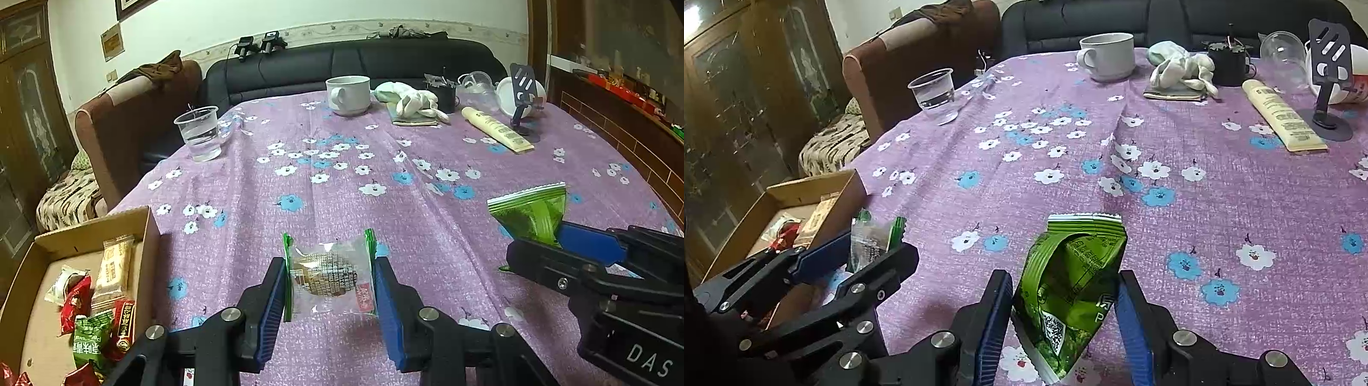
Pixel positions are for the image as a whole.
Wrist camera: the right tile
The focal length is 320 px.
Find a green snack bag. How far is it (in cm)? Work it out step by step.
Pixel: (1071, 296)
Edge pixels: (1019, 279), (1110, 307)
Apparent span = sqrt((1110 - 1019)**2 + (307 - 279)**2) = 95 px
True span ~ 3.5 cm
Depth = focal length * true span / apparent span = 320 * 3.5 / 95 = 11.8 cm
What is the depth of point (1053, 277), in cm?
11.0
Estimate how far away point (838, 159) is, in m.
1.64
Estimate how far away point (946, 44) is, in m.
1.41
